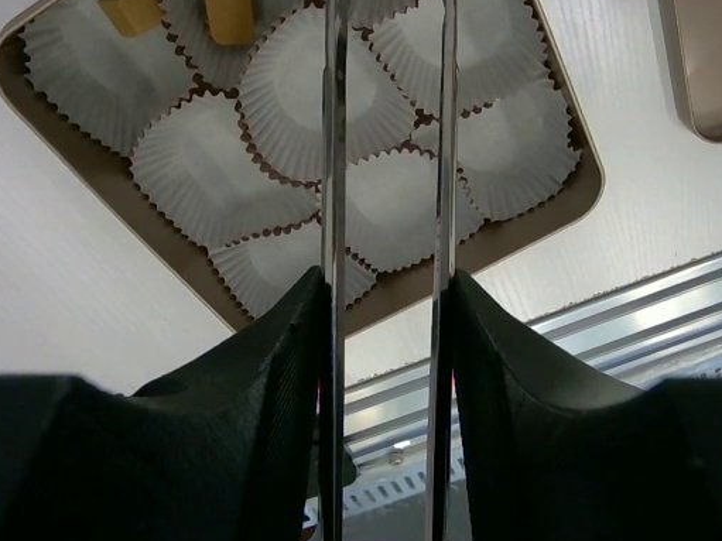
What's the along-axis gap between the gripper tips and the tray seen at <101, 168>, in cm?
7.8
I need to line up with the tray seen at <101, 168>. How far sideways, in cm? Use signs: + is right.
-11.8
